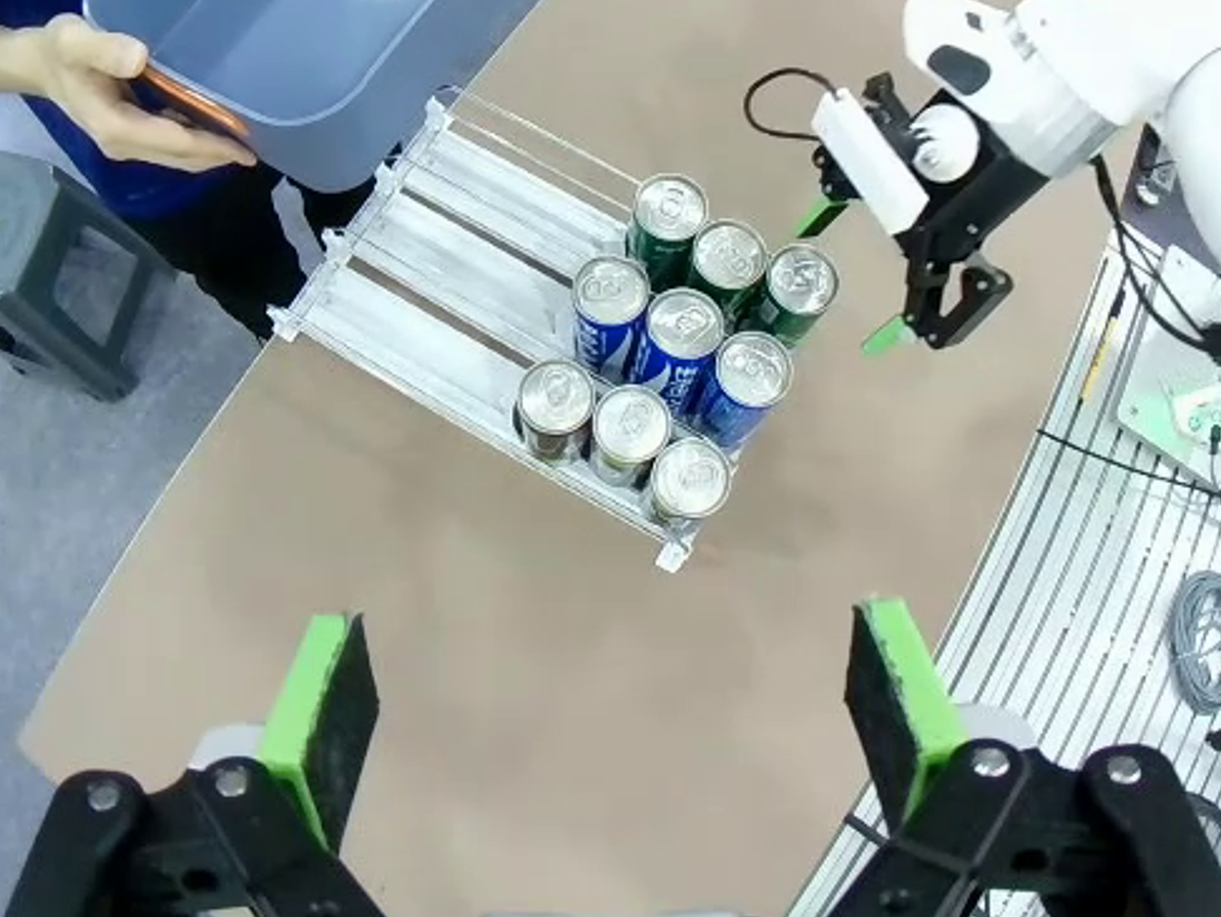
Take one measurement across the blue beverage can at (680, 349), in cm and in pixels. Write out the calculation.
True size ≈ 4.5 cm
Endpoints: (643, 333), (710, 363)
Size in the image = sqrt((710 - 643)^2 + (363 - 333)^2) = 73 px
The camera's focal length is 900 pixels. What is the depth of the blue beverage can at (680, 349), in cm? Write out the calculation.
Distance from the camera = focal length * true size / size in the image = 900 * 4.5 / 73 = 55.5 cm
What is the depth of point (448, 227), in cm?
74.4
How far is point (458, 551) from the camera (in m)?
0.68
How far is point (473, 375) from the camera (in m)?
0.71
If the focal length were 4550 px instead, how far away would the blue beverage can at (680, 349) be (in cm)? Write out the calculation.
Distance from the camera = focal length * true size / size in the image = 4550 * 4.5 / 73 = 280.5 cm
